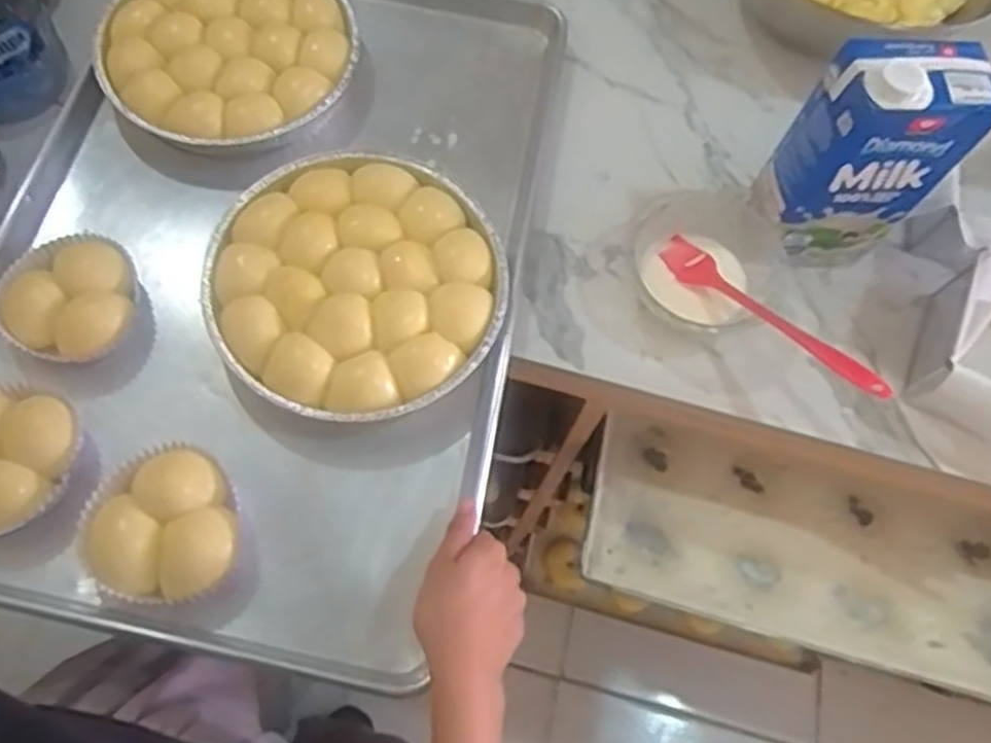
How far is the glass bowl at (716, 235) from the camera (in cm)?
64.6
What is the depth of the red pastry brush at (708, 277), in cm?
60.4
